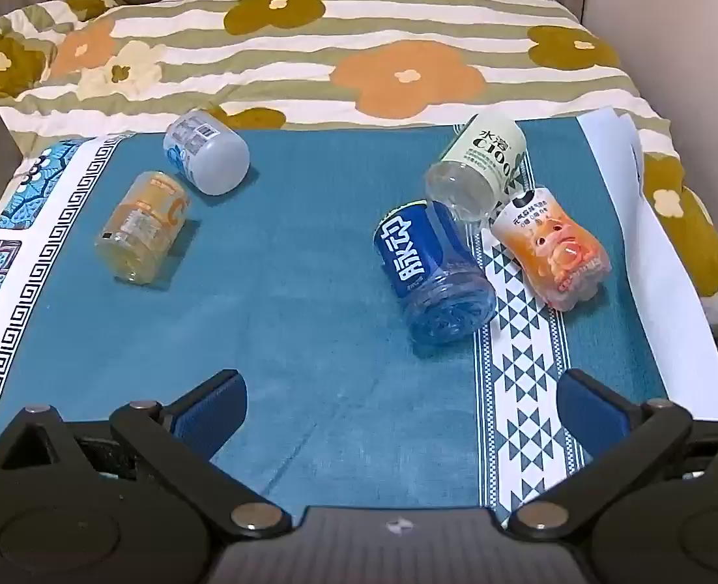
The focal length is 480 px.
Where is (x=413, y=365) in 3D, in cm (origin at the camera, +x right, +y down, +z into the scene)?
(3.7, 5.1, 33.3)

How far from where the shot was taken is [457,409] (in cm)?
31.2

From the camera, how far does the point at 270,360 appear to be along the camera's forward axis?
343 mm

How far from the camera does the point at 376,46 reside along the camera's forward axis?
91.8 cm

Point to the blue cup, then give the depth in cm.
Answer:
(432, 277), 30.0 cm

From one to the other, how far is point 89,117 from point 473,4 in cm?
93.5

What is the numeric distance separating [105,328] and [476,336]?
29.6 cm

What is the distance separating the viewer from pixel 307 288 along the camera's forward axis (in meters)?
0.38

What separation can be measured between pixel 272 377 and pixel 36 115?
1.02 metres

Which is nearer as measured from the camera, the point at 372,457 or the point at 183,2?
the point at 372,457

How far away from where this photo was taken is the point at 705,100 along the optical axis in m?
0.75

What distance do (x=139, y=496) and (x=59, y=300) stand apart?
1.327ft

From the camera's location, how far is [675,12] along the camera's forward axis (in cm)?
76.9

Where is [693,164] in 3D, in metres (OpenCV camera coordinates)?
(0.710, -0.263, 0.831)

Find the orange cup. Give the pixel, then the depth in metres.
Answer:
(556, 249), 0.315 metres

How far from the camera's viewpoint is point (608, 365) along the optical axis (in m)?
0.32

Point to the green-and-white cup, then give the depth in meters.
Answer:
(477,166), 0.357 meters

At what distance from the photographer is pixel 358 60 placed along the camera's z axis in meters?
0.89

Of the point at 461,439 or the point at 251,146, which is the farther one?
the point at 251,146
